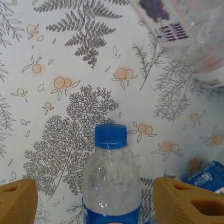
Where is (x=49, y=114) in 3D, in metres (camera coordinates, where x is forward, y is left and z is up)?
(0.194, 0.061, -0.003)

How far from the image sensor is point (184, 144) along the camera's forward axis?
9.12 inches

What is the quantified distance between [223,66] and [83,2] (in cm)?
12.6

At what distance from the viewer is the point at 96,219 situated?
17.3cm

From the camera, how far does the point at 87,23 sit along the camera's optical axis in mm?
180

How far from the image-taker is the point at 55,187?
21.5cm

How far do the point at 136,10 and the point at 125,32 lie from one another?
0.022m

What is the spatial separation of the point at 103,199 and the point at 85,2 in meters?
0.171

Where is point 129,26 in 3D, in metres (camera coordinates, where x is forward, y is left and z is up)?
(0.189, -0.016, 0.079)

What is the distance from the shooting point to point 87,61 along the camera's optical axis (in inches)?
7.44

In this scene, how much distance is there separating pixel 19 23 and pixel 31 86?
0.182ft

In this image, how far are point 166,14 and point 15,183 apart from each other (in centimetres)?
14.6

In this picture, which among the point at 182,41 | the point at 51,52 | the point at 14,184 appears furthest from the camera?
the point at 51,52

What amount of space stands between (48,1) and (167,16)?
99 millimetres

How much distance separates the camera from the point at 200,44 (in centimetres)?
15.2

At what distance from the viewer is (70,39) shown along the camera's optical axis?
181mm

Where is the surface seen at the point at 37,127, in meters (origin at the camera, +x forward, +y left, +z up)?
(0.194, 0.074, -0.015)

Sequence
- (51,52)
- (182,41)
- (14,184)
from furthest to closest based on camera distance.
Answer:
(51,52) → (182,41) → (14,184)

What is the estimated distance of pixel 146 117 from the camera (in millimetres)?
214

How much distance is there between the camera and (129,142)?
218 mm

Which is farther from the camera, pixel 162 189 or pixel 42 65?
pixel 42 65

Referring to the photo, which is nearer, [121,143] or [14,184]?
[14,184]

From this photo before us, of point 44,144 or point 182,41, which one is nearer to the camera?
point 182,41
